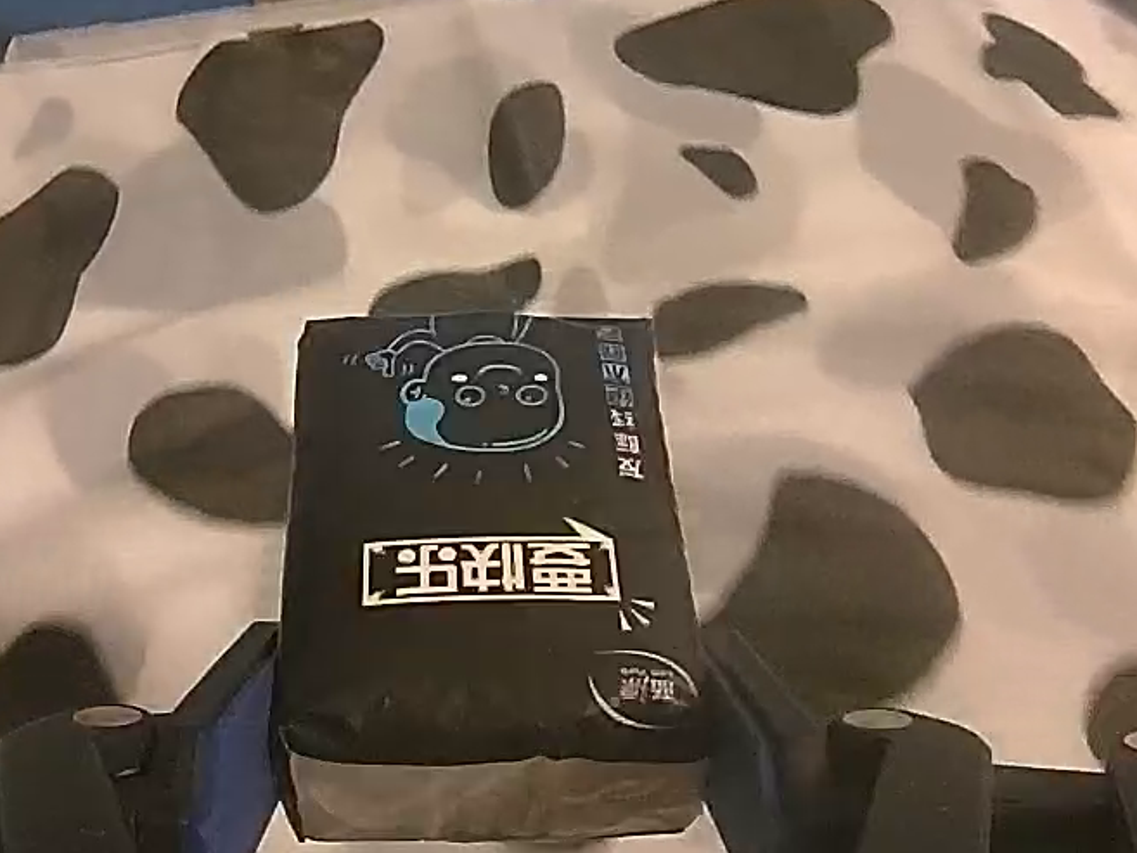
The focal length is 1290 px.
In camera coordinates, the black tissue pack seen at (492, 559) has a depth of 14.1 cm.
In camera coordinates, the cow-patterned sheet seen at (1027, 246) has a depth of 39.9 cm.
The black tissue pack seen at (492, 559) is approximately 4.4 cm in width.
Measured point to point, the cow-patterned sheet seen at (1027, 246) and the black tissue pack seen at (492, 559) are 31.7 cm apart.
